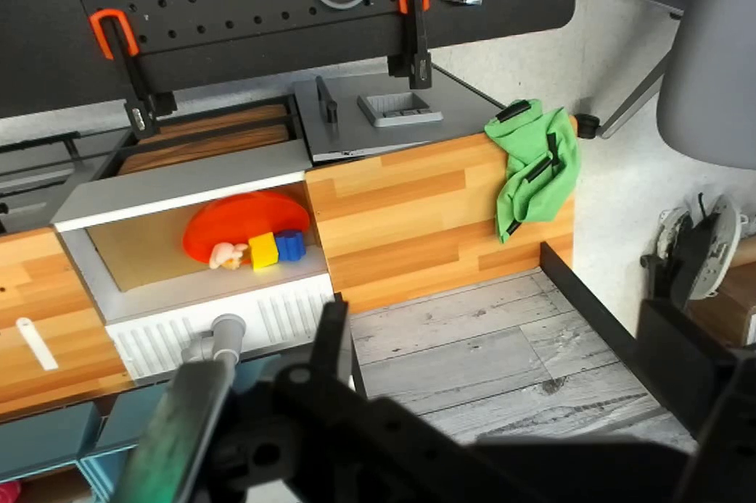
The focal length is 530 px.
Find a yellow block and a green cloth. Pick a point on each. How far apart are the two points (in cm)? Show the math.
Yellow block: pixel (263, 245), depth: about 81.7 cm
Green cloth: pixel (530, 200), depth: about 78.1 cm
Offset across the image: about 40.8 cm
Depth offset = 81.7 - 78.1 = 3.6 cm
Distance = sqrt(offset across the image^2 + depth offset^2) = sqrt(40.8^2 + 3.6^2) = 41.0 cm
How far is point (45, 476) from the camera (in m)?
0.780
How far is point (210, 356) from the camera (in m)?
0.818
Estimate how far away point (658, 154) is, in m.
1.483
